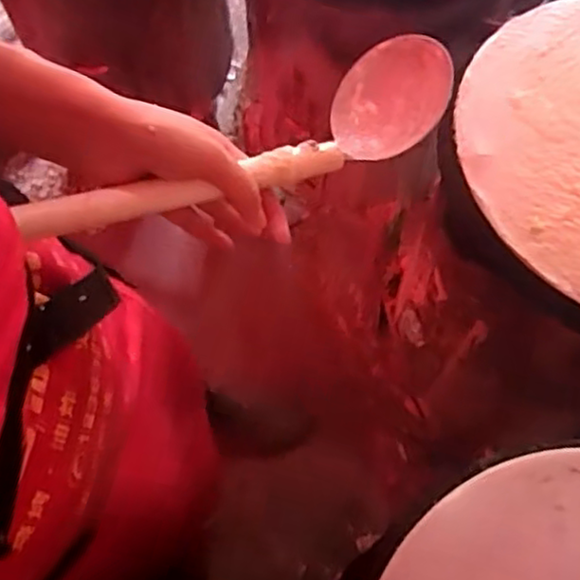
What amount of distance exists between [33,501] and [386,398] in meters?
1.049

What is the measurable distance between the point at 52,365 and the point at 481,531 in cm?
31.8

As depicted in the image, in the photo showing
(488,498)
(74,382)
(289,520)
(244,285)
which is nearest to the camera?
(74,382)

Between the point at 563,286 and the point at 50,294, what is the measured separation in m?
0.403

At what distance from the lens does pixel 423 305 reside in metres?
0.886

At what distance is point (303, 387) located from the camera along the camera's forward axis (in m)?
1.473

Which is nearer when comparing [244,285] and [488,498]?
[488,498]

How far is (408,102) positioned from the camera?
0.492m

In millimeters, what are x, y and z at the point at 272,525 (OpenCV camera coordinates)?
(-29, 447, 1325)

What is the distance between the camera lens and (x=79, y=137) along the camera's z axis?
1.273 ft

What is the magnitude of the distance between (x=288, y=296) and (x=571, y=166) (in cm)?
98.1

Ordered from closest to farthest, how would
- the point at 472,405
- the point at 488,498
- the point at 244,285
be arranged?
the point at 488,498 → the point at 472,405 → the point at 244,285

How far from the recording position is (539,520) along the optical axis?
1.630 feet

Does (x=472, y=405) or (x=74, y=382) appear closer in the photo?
(x=74, y=382)

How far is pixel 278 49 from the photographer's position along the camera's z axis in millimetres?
973

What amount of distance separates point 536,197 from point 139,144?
1.206 ft

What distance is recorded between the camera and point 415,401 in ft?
3.274

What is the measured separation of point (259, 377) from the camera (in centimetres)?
151.3

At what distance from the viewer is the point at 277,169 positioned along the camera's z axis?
44.6 centimetres

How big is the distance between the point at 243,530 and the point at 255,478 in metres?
0.102

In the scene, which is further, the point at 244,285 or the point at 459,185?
the point at 244,285

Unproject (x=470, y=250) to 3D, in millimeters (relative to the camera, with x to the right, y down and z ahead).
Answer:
(169, -37, 632)

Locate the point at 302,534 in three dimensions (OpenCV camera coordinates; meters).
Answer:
(0.028, 0.456, 1.302)
